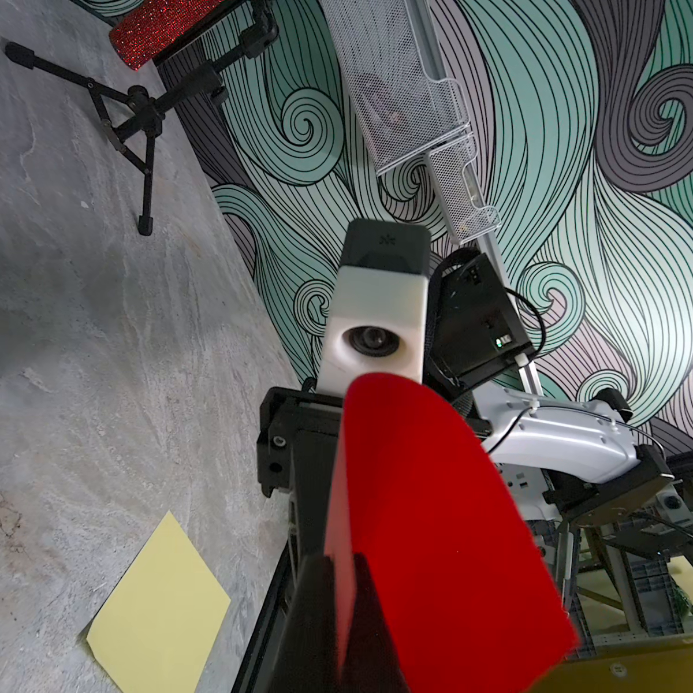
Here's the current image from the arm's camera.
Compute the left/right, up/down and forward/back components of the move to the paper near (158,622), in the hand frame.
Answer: Left: 0.149m, down: 0.251m, forward: 0.135m
